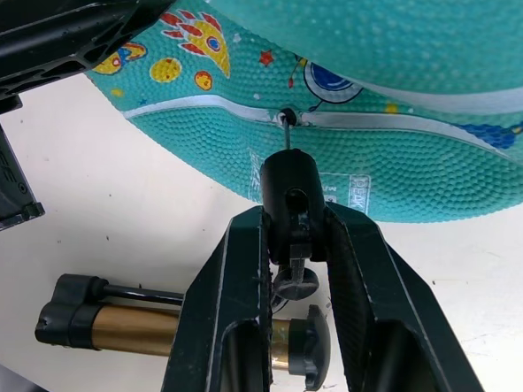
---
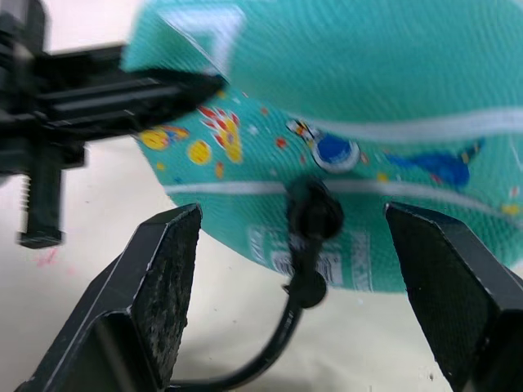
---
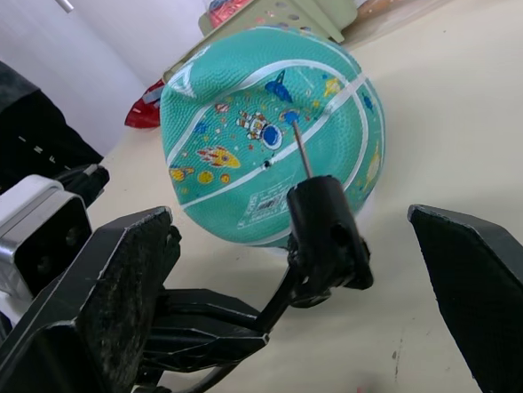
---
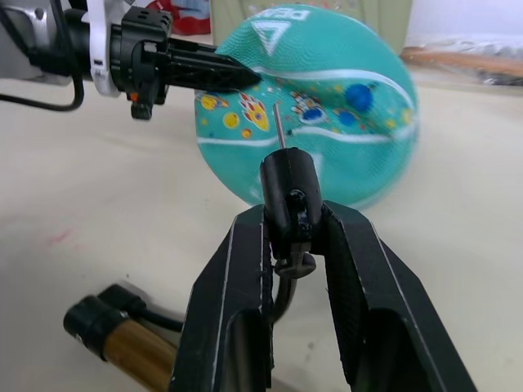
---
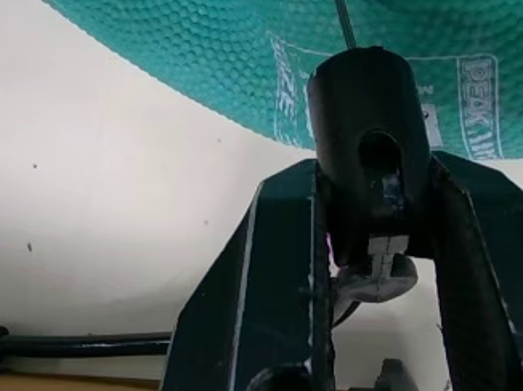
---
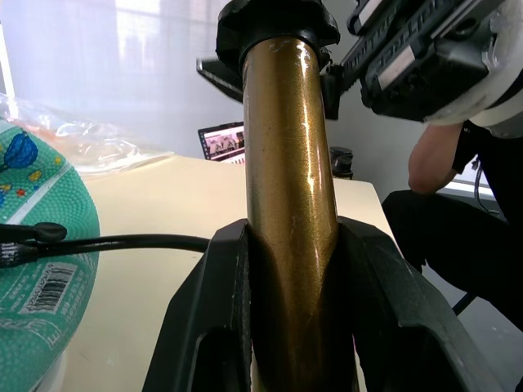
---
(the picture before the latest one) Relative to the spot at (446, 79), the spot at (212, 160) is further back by 10.5 centimeters.
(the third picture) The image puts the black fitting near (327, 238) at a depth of 9.5 centimeters.
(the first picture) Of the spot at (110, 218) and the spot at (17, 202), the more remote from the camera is the spot at (110, 218).
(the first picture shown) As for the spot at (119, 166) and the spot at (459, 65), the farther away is the spot at (119, 166).
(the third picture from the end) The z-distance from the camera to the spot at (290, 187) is 9.1 centimeters.
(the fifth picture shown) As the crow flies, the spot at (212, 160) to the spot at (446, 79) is 11.8 centimeters.
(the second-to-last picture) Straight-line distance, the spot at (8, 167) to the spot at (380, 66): 19.1 centimeters.
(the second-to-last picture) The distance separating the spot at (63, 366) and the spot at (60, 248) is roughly 4.3 centimeters.
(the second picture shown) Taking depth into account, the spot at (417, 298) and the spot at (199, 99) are 11.4 centimeters apart.
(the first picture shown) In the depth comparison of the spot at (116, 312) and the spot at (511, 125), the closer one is the spot at (511, 125).
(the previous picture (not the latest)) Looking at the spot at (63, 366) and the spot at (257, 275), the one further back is the spot at (63, 366).
